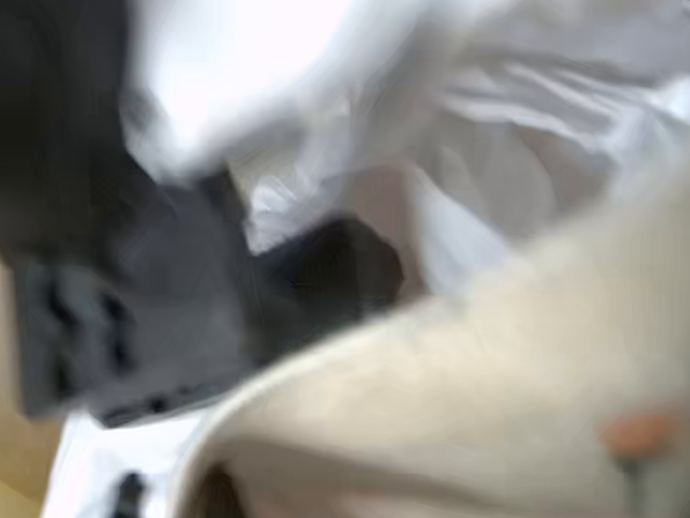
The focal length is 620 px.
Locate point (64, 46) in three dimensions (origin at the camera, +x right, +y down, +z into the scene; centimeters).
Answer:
(-4.2, -3.0, 8.4)

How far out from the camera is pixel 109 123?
0.305ft

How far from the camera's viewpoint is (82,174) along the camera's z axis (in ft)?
0.30

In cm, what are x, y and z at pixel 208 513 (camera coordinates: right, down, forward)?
(-1.9, 3.1, 8.6)

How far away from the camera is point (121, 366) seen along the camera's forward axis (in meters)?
0.10

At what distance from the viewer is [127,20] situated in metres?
0.09

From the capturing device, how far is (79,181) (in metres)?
0.09

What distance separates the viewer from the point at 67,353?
0.11 meters

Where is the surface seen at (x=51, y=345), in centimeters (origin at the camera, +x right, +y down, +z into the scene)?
(-5.4, 1.6, 11.0)

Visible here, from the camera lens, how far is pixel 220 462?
91 mm

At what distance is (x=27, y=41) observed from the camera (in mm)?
79

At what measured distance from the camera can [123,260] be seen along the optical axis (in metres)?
0.10
